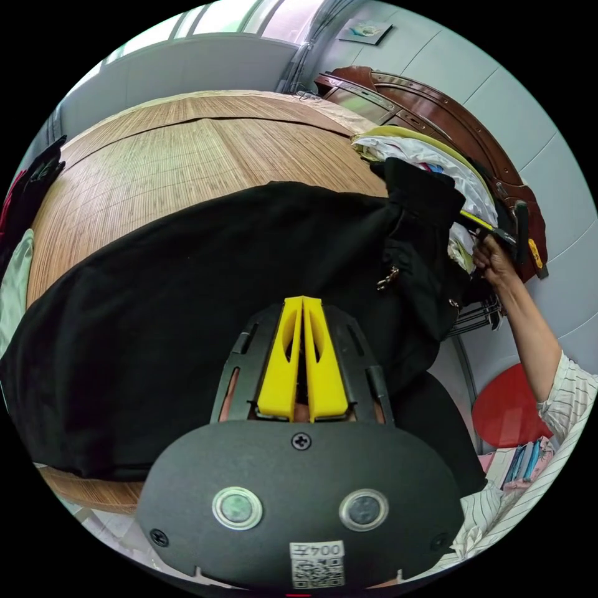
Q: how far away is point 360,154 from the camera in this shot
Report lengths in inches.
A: Roughly 21.5 in.
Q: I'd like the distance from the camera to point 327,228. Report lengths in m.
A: Its depth is about 0.241 m.
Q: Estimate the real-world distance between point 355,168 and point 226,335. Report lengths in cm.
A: About 61.2 cm apart.
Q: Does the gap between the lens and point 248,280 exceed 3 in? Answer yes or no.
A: Yes.
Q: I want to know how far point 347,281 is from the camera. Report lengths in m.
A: I'd say 0.220 m.
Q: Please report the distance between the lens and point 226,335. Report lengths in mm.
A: That's 160 mm.
